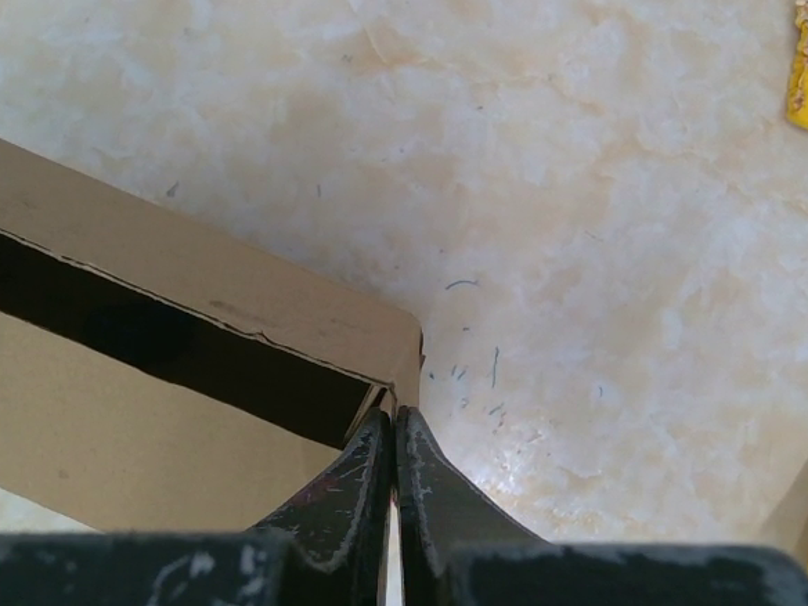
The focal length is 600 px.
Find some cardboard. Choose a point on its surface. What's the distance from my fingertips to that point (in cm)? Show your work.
Where the fingertips would meet: pixel (395, 419), depth ≈ 14.9 cm
Cardboard: pixel (75, 345), depth ≈ 17.3 cm
Forward = object depth - fingertip depth = 17.3 - 14.9 = 2.4 cm
Right of the fingertips ≈ -9.4 cm
Down from the fingertips ≈ -1.8 cm
Distance = sqrt(forward^2 + right^2 + down^2) = sqrt(2.4^2 + (-9.4)^2 + (-1.8)^2) = 9.9 cm
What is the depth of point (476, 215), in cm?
36.6
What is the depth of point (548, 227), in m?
0.365
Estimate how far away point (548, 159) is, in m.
0.364
